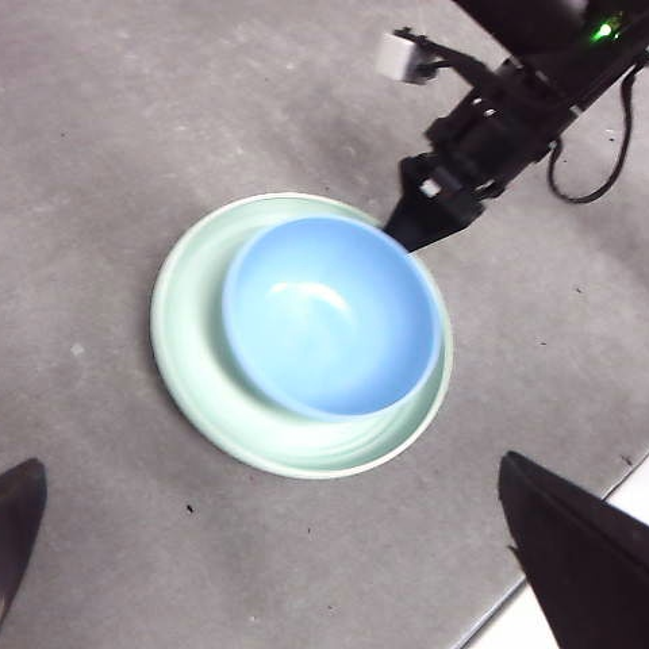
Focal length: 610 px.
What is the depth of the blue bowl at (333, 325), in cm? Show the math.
True size ~ 14.3 cm
Edges: (304, 217), (356, 415)
Size in pixels = sqrt((356 - 304)**2 + (415 - 217)**2) = 205 px
Depth = focal length * true size / size in pixels = 610 * 14.3 / 205 = 42.6 cm
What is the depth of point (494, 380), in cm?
47.2
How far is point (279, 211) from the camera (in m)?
0.476
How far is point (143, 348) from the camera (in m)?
0.430
